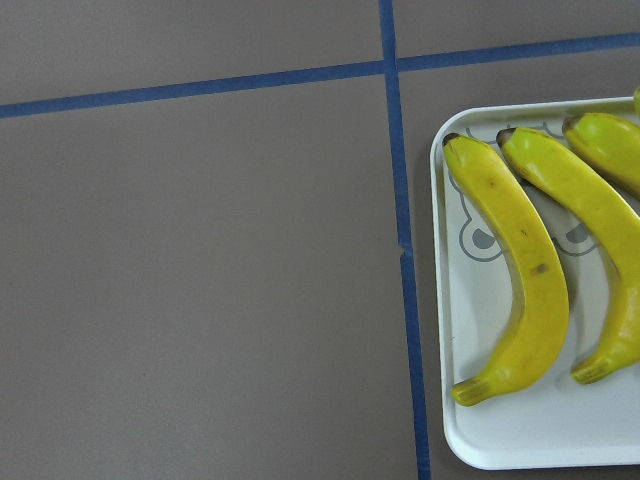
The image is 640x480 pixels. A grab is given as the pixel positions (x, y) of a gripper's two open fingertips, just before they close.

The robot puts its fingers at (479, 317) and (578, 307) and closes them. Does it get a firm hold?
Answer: Yes

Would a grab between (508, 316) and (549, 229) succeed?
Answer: No

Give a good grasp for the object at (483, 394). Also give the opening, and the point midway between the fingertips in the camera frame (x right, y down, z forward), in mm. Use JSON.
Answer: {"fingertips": [[486, 269], [564, 266]], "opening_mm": 55, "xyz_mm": [148, 18, 337]}

